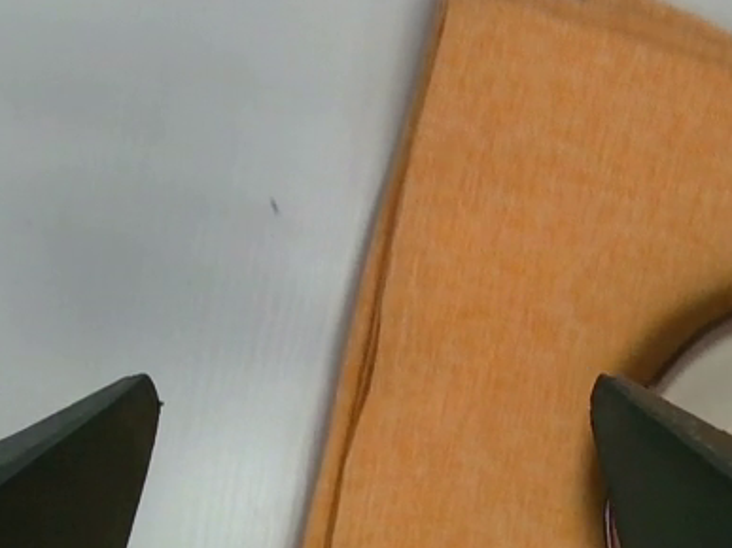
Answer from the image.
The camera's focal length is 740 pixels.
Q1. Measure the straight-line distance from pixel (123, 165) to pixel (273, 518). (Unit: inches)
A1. About 6.6 inches, straight-line.

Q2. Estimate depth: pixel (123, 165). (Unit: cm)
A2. Somewhere near 31.6 centimeters.

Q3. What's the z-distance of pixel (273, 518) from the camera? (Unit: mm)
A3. Depth: 334 millimeters.

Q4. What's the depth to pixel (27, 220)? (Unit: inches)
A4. Roughly 12.3 inches.

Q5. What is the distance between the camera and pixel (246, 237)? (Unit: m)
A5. About 0.324 meters from the camera.

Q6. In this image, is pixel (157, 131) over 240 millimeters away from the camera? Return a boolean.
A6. True

